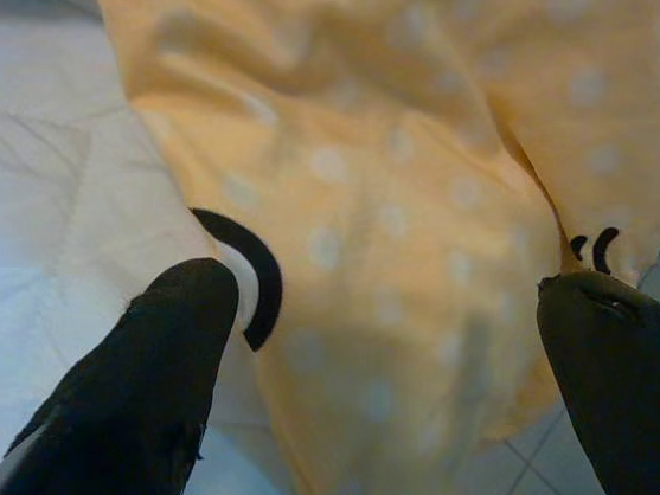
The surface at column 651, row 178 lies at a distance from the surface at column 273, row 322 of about five inches.
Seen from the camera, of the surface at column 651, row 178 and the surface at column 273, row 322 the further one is the surface at column 651, row 178.
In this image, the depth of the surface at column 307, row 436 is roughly five inches.
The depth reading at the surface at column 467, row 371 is six inches.
